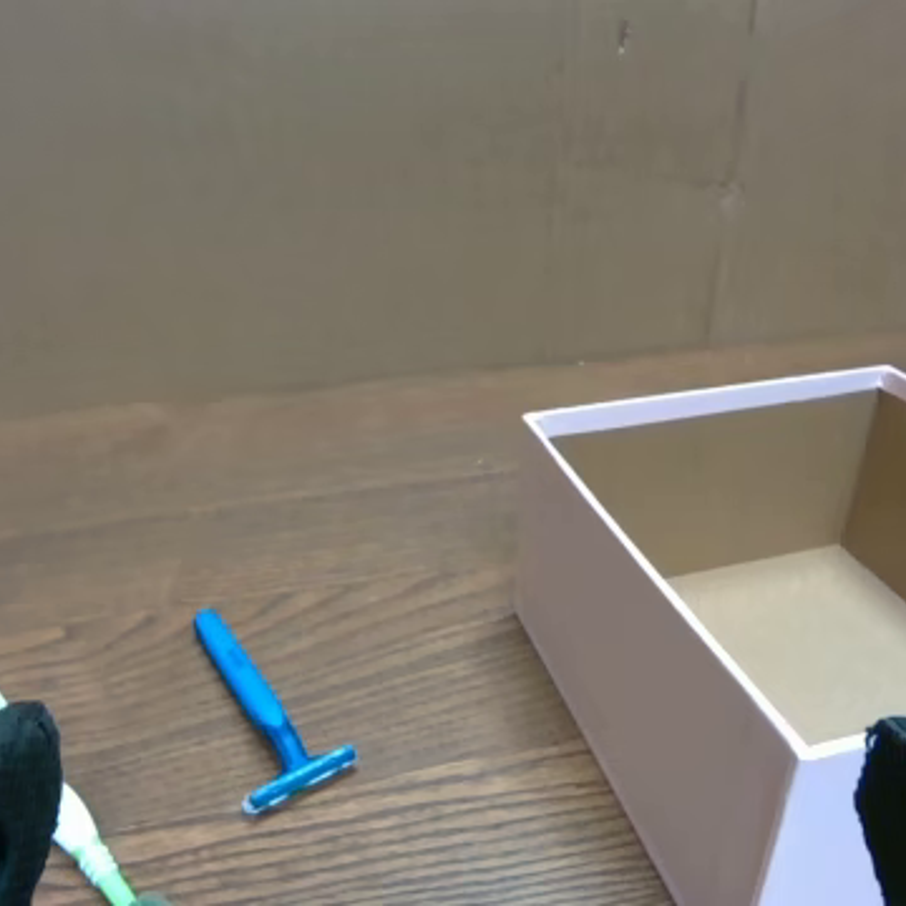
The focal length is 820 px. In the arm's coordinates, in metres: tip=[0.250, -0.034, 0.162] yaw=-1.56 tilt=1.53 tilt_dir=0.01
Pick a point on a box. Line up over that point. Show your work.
Box: at (824, 562)
Where the gripper would land: below the picture
Gap right in the picture ~ 0.185 m
Gap up in the picture ~ 0.276 m
Picture right, in the arm's axes = (cos(yaw), sin(yaw)) = (cos(-1.56), sin(-1.56)) = (0.011, -1.000)
Picture up, in the arm's axes = (-sin(yaw), cos(yaw)) = (1.000, 0.011)
Move = gap right * picture right + gap up * picture up = 0.185 * (0.011, -1.000) + 0.276 * (1.000, 0.011) = (0.278, -0.182) m
New position = tip + move = (0.250, -0.034) + (0.278, -0.182) = (0.528, -0.216) m
Length of the move = sqrt(0.278**2 + (-0.182)**2) = 0.332 m
Already lined up (within 0.02 m)? 0.332 >= 0.02, so no
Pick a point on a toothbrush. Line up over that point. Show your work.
Toothbrush: at (79, 841)
Where the gripper would land: below the picture
Gap right in the picture ~ -0.125 m
Gap up in the picture ~ 0.106 m
Picture right, in the arm's axes = (cos(yaw), sin(yaw)) = (cos(-1.56), sin(-1.56)) = (0.011, -1.000)
Picture up, in the arm's axes = (-sin(yaw), cos(yaw)) = (1.000, 0.011)
Move = gap right * picture right + gap up * picture up = -0.125 * (0.011, -1.000) + 0.106 * (1.000, 0.011) = (0.105, 0.126) m
New position = tip + move = (0.250, -0.034) + (0.105, 0.126) = (0.355, 0.092) m
Length of the move = sqrt(0.105**2 + 0.126**2) = 0.164 m
Already lined up (within 0.02 m)? 0.164 >= 0.02, so no
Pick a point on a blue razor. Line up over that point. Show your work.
Blue razor: at (308, 771)
Where the gripper would land: below the picture
Gap right in the picture ~ -0.055 m
Gap up in the picture ~ 0.137 m
Picture right, in the arm's axes = (cos(yaw), sin(yaw)) = (cos(-1.56), sin(-1.56)) = (0.011, -1.000)
Picture up, in the arm's axes = (-sin(yaw), cos(yaw)) = (1.000, 0.011)
Move = gap right * picture right + gap up * picture up = -0.055 * (0.011, -1.000) + 0.137 * (1.000, 0.011) = (0.136, 0.057) m
New position = tip + move = (0.250, -0.034) + (0.136, 0.057) = (0.386, 0.023) m
Length of the move = sqrt(0.136**2 + 0.057**2) = 0.147 m
Already lined up (within 0.02 m)? 0.147 >= 0.02, so no
